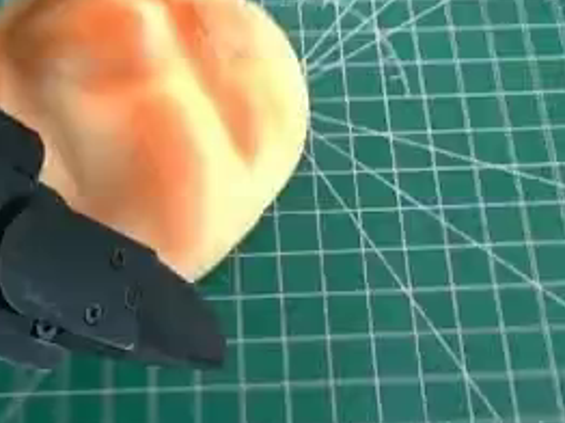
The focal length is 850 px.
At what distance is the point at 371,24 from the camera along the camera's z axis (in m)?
0.22

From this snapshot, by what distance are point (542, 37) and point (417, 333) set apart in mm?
85

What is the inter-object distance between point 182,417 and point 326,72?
0.09 meters

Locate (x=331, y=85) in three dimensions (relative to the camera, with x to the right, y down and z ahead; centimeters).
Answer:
(1.2, -3.2, 21.0)

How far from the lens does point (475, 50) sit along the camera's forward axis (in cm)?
21.6

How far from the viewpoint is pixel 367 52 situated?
0.21 metres

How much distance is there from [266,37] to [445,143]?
0.194 feet

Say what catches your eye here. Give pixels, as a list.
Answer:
- round bread roll [143, 128]

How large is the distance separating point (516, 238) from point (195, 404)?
0.08 meters

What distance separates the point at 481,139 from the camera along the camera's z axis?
208 mm

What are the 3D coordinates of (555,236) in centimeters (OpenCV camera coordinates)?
(6.3, 0.5, 20.1)

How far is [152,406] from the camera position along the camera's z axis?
18.4 centimetres

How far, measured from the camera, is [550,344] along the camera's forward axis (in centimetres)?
19.3

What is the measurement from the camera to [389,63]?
213mm

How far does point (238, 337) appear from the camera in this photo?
0.19 m
